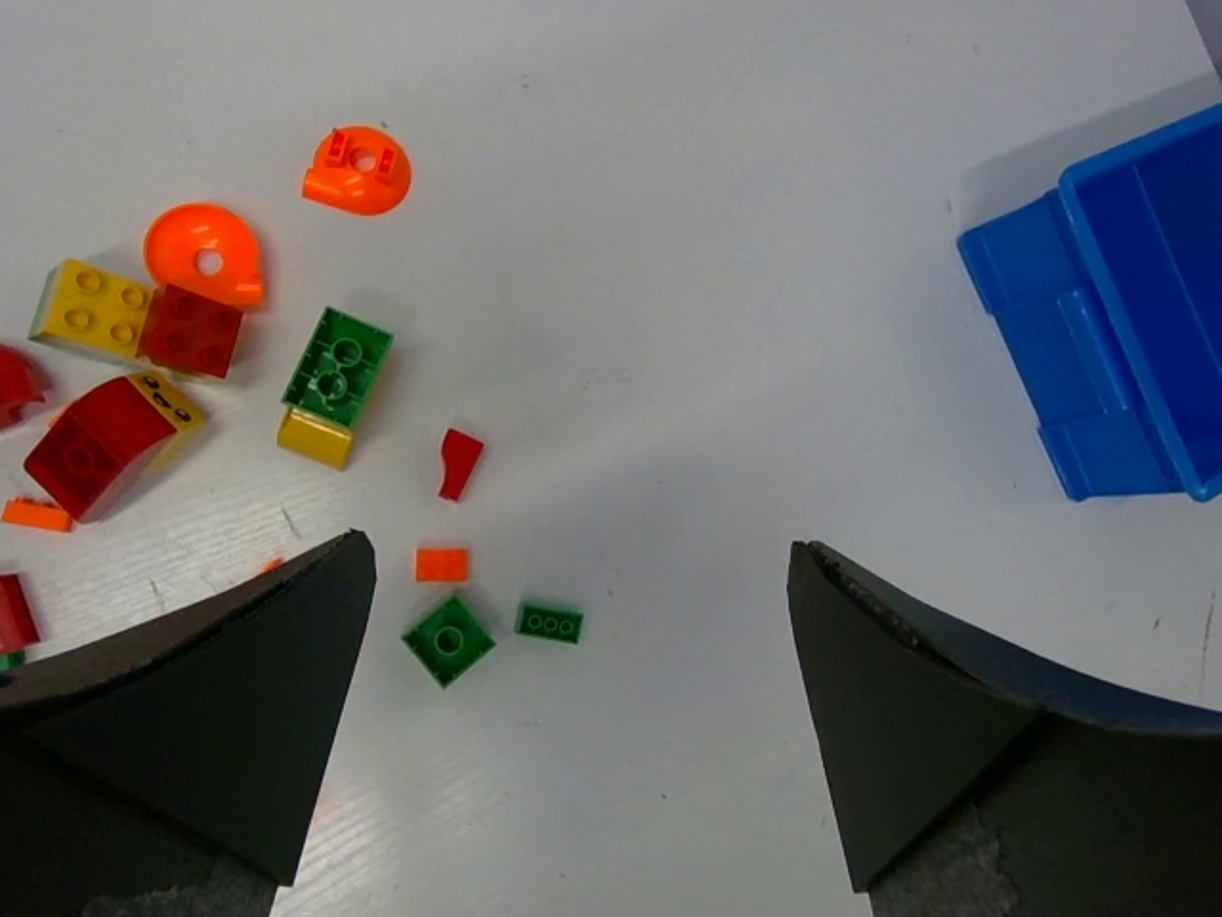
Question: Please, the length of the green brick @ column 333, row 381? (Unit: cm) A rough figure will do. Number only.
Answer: 5

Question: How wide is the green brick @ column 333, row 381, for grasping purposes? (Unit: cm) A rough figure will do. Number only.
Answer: 3

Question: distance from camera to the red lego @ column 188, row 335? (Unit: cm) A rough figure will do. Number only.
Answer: 31

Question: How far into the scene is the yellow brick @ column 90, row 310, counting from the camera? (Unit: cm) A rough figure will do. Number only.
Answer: 30

